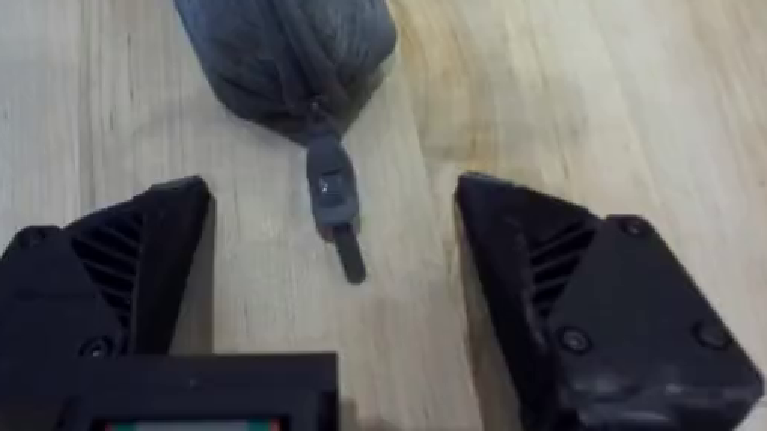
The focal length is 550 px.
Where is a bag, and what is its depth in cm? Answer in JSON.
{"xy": [281, 2], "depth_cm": 15.9}
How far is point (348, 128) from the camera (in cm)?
22.7
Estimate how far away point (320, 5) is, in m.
0.169
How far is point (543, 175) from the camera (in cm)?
22.3
